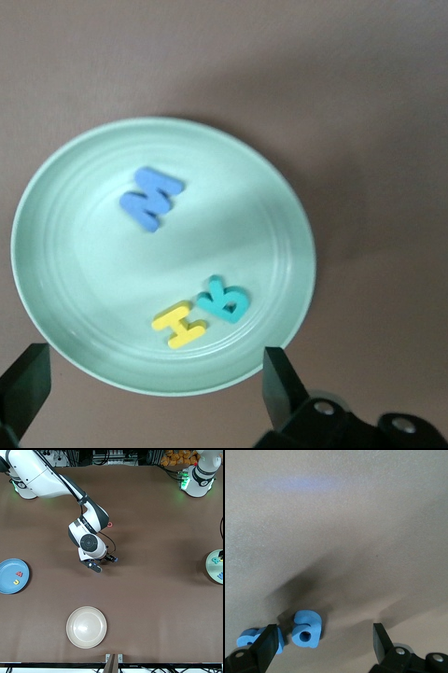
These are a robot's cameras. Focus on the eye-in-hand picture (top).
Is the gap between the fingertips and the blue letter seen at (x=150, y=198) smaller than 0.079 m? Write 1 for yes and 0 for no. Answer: 0
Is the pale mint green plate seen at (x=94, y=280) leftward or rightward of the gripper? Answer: left
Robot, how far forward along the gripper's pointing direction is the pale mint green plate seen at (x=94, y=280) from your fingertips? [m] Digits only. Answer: 0.105
